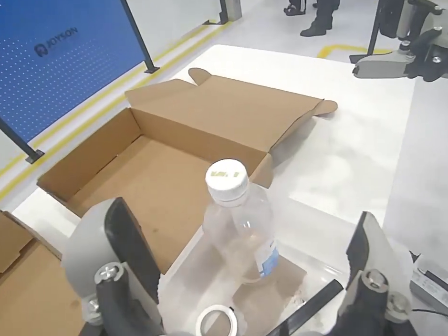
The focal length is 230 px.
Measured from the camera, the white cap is 6.3 inches away.
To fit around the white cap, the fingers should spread 1.1 inches.
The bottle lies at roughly 7.2 inches from the camera.
